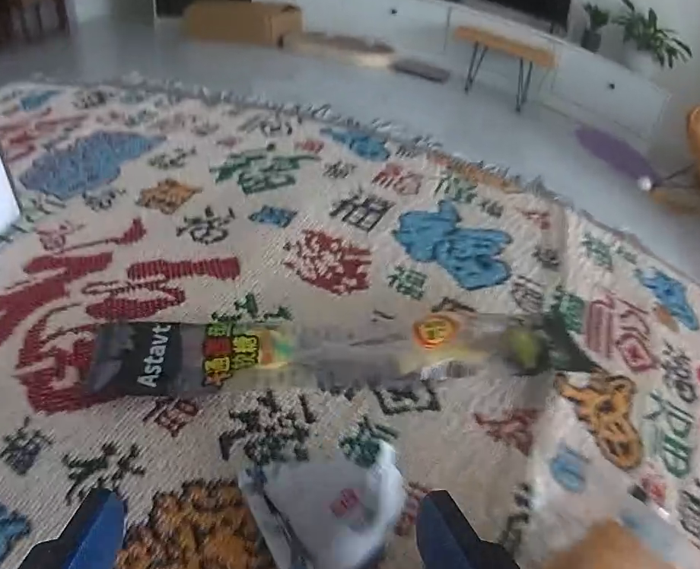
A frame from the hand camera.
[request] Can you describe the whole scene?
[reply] A patterned rug covered in colourful Chinese characters and shapes lies on a pale floor, with a long clear package and a small white pouch on top of it. Blue and black gripper tips show at the bottom edge. In the background are a wooden-topped bench, white cabinets, green plants and a brown box.
[request] How far does the small white triangular pouch @ <335, 530> lie from the point of view of this shot (metres)?
[reply] 0.141m, roughly.
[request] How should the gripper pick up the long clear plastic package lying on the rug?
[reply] Grip it gently around the middle and lift it slowly, so the thin plastic isn't crushed or torn.
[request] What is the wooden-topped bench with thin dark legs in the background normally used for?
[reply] It is normally used for sitting on or for setting things on.
